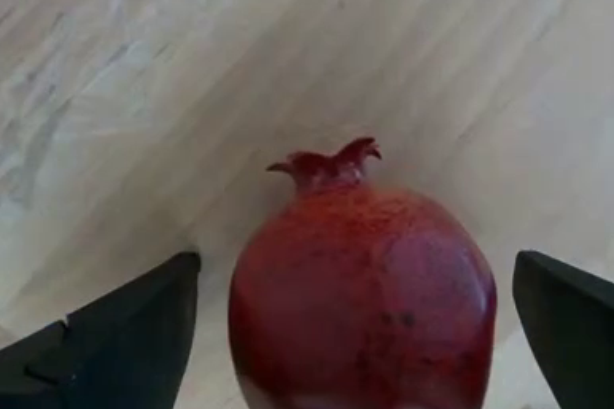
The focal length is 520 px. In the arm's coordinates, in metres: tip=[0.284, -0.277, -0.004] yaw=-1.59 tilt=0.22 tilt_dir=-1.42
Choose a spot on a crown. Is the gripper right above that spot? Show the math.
Crown: at (331, 172)
Going straight down, the gripper lands at: (350, 269)
Gap right in the picture ≈ -0.007 m
Gap up in the picture ≈ 0.025 m
Picture right, in the arm's axes = (cos(yaw), sin(yaw)) = (cos(-1.59), sin(-1.59)) = (-0.019, -1.000)
Picture up, in the arm's axes = (-sin(yaw), cos(yaw)) = (1.000, -0.019)
Move = gap right × picture right + gap up × picture up = -0.007 × (-0.019, -1.000) + 0.025 × (1.000, -0.019) = (0.025, 0.007) m
New position = tip + move = (0.284, -0.277) + (0.025, 0.007) = (0.309, -0.270) m
Length of the move = √(0.025² + 0.007²) = 0.026 m
Lined up (within 0.02 m)? 0.026 ≥ 0.02, so no
